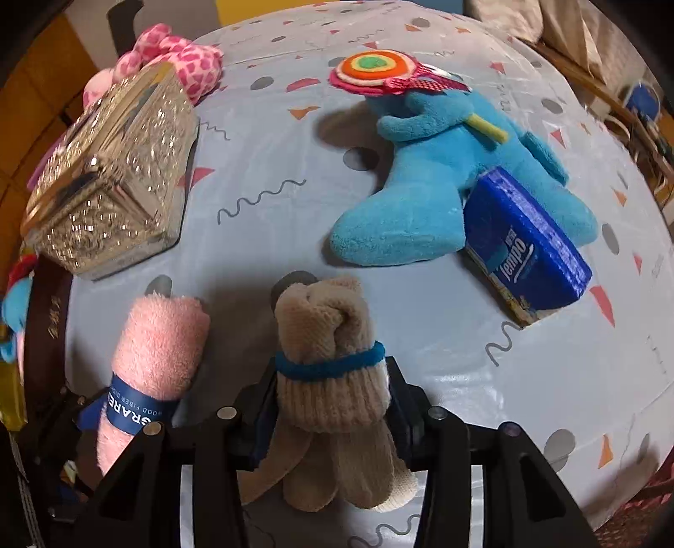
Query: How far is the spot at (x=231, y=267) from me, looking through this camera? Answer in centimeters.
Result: About 15.1 cm.
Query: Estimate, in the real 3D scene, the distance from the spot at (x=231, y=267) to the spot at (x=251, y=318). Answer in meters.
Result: About 0.036 m.
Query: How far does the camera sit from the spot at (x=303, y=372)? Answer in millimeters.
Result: About 82 mm.
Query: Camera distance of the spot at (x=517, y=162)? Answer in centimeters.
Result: About 10.6 cm.
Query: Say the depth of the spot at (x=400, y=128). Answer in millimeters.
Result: About 118 mm.
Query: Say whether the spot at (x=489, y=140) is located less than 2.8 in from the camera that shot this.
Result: No.
